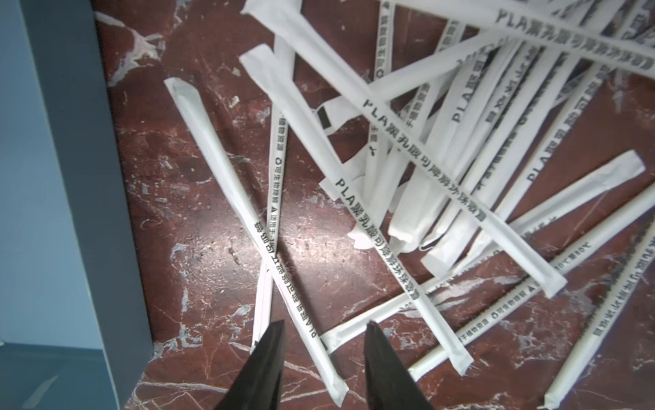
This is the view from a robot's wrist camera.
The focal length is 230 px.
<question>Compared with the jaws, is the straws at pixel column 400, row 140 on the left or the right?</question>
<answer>Right.</answer>
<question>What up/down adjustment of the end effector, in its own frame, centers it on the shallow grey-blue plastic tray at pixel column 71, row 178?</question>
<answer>Up by 4.6 cm.</answer>
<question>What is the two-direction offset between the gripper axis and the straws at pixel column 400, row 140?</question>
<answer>Right by 4.0 cm and up by 6.1 cm.</answer>
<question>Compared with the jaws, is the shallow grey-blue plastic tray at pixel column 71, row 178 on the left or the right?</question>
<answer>Left.</answer>
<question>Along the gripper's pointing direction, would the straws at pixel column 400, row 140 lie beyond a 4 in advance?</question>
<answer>No.</answer>
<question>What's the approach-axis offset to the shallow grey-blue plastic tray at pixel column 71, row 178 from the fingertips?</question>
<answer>4.5 cm.</answer>
